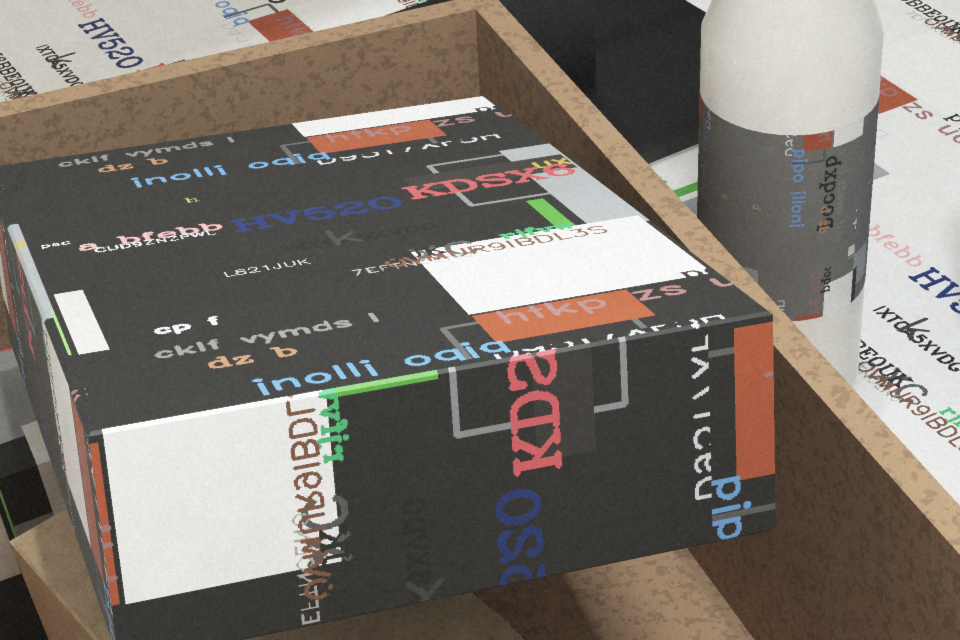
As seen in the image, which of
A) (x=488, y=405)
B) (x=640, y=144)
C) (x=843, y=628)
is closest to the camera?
(x=488, y=405)

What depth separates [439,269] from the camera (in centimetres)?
54.9

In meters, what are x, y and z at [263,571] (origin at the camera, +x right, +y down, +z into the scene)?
(-0.048, 0.056, 0.490)

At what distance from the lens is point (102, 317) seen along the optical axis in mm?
531

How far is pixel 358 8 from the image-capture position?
104.8 cm

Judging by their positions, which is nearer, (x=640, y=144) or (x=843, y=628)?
(x=843, y=628)

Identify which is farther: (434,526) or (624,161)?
(624,161)

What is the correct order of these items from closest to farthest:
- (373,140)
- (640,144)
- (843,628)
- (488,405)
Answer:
(488,405) → (843,628) → (373,140) → (640,144)

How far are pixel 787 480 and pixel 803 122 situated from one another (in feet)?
0.455

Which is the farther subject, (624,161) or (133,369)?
(624,161)

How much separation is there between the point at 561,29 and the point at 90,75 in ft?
0.743

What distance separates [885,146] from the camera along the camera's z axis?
92.7cm

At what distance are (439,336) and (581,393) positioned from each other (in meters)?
0.036

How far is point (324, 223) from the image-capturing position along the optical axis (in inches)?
23.16

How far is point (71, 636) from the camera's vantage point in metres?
0.609

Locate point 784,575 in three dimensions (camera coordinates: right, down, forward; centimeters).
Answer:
(9.0, 7.6, 64.8)

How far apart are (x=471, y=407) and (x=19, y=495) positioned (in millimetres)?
208

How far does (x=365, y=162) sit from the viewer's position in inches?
25.14

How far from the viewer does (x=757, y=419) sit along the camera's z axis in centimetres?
51.7

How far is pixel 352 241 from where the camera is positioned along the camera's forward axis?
0.573m

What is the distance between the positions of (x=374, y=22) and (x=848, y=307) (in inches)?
7.69

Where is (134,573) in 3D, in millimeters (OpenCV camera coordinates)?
(-76, 56, 480)

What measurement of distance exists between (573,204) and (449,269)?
57 mm
